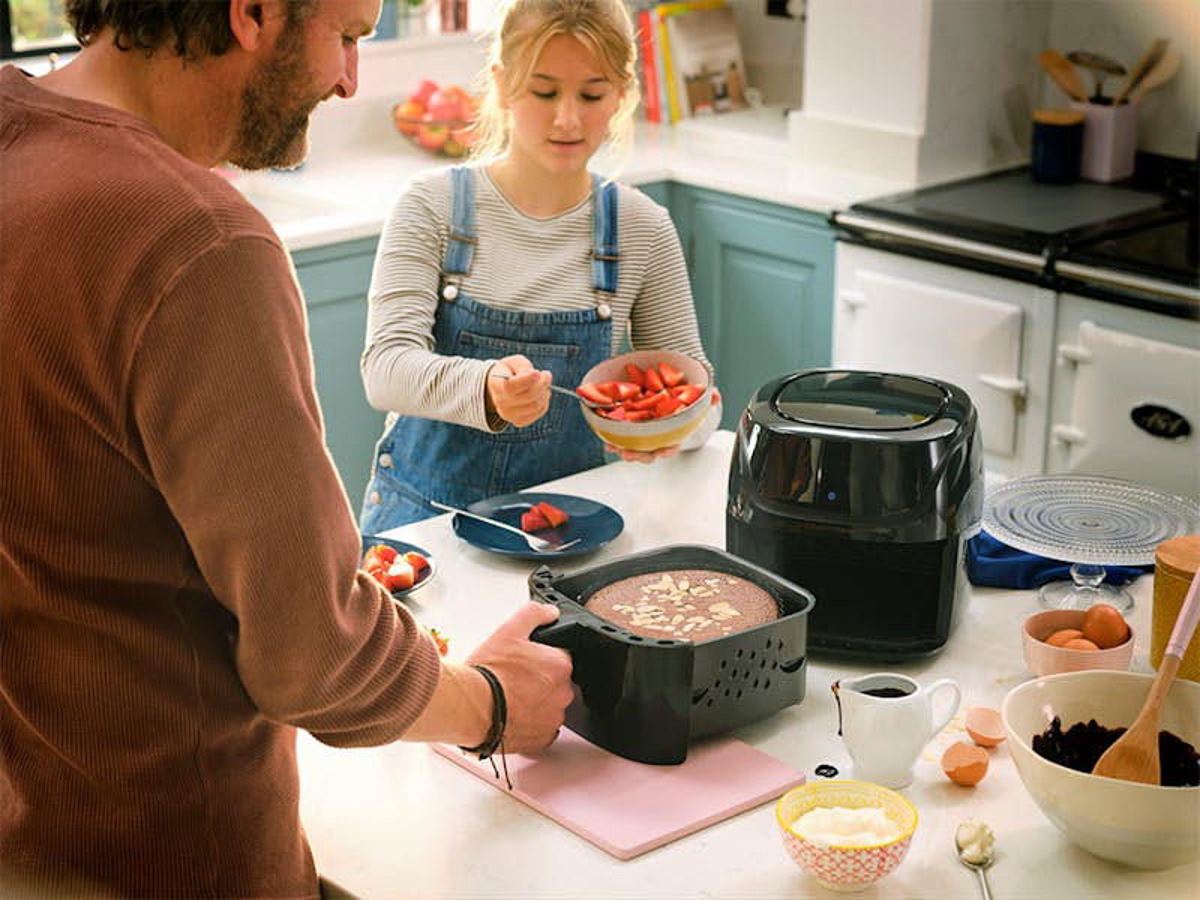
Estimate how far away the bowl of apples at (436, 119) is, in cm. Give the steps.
Edge pixels: (392, 116), (477, 116)
Physical size ≈ 20.0 cm
Size in pixels = 477 - 392 = 85 px
Focal length ≈ 1610 px
Depth = focal length · physical size / size in pixels = 1610 · 20.0 / 85 = 378.8 cm
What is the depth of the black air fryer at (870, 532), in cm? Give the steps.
Edge pixels: (857, 370), (857, 657)
Physical size ≈ 29.4 cm
Size in pixels = 657 - 370 = 287 px
Depth = focal length · physical size / size in pixels = 1610 · 29.4 / 287 = 164.9 cm
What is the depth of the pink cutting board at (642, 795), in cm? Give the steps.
Edge pixels: (433, 751), (805, 777)
Physical size ≈ 32.8 cm
Size in pixels = √((805 - 433)² + (777 - 751)²) = 373 px
Depth = focal length · physical size / size in pixels = 1610 · 32.8 / 373 = 141.6 cm
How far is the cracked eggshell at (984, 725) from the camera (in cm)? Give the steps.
Edge pixels: (964, 727), (1004, 727)
Physical size ≈ 3.8 cm
Size in pixels = 1004 - 964 = 40 px
Depth = focal length · physical size / size in pixels = 1610 · 3.8 / 40 = 152.9 cm
